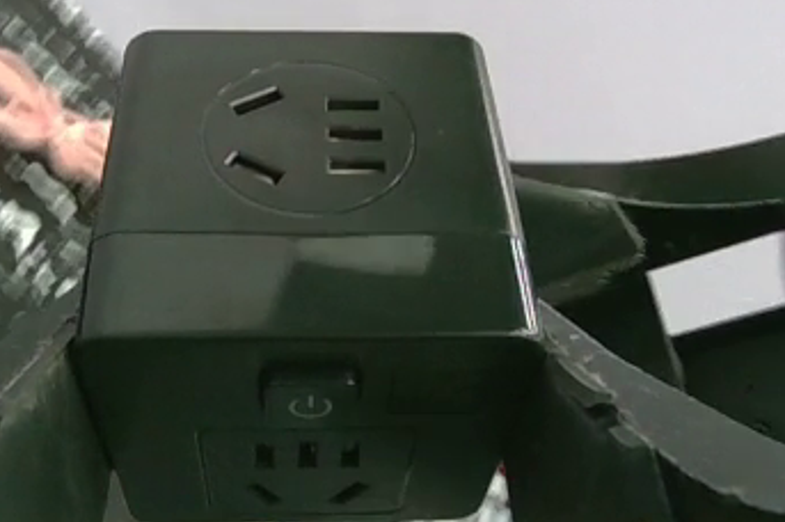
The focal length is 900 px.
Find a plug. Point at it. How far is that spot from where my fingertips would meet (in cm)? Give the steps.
Where the fingertips would meet: pixel (314, 307), depth ≈ 14.9 cm
Plug: pixel (305, 344), depth ≈ 10.9 cm
Forward = object depth - fingertip depth = 10.9 - 14.9 = -4.0 cm
Right of the fingertips ≈ -0.1 cm
Down from the fingertips ≈ -0.1 cm
Straight-line distance = √(forward² + right² + down²) = √((-4.0)² + (-0.1)² + (-0.1)²) = 4.0 cm
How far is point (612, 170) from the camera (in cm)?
21.0
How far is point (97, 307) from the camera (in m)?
0.110
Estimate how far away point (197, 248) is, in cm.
11.6
